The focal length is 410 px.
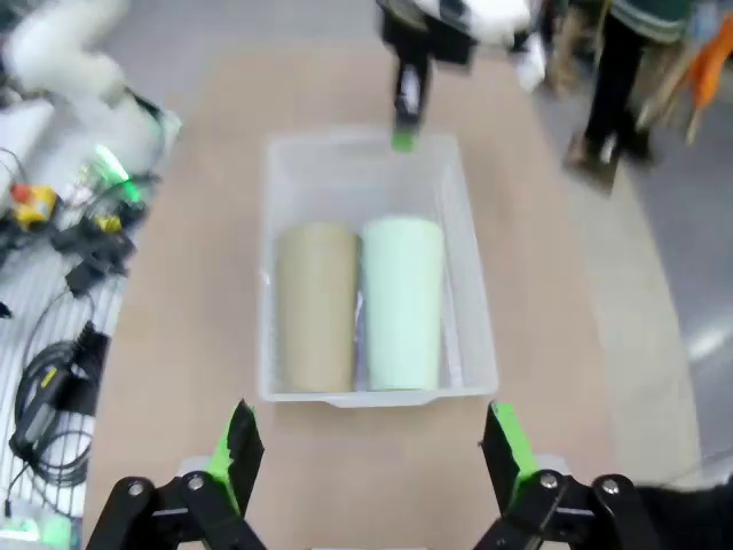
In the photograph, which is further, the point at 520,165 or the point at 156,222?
the point at 520,165

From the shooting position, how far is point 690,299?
1496 mm

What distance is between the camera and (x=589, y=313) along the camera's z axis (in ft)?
1.527

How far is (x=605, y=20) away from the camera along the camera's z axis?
3.955 ft

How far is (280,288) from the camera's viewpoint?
15.24 inches

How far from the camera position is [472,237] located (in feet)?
1.331

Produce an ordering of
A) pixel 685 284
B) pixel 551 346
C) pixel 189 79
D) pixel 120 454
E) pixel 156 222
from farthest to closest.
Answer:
pixel 189 79 → pixel 685 284 → pixel 156 222 → pixel 551 346 → pixel 120 454

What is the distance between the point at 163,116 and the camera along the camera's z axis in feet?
2.555

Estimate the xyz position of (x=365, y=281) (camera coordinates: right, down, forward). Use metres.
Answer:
(-0.003, -0.008, 0.394)

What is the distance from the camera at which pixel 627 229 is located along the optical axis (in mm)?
1645

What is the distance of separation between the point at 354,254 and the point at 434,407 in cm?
17.5

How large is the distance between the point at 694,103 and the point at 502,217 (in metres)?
2.413

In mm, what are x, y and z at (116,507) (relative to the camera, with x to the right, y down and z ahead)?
(-59, 50, 74)

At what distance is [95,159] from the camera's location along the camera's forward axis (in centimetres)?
64.6

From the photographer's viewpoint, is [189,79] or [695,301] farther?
[189,79]

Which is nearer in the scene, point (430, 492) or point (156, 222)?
point (430, 492)

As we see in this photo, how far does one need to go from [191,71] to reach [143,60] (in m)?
0.494

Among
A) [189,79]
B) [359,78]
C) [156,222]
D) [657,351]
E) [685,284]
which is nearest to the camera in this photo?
[156,222]

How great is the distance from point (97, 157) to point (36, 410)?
0.469 meters

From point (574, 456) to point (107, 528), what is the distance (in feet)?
1.450

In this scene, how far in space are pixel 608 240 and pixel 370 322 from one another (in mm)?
1638

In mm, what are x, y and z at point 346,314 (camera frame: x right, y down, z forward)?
(-21, 23, 383)

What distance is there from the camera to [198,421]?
0.396 metres
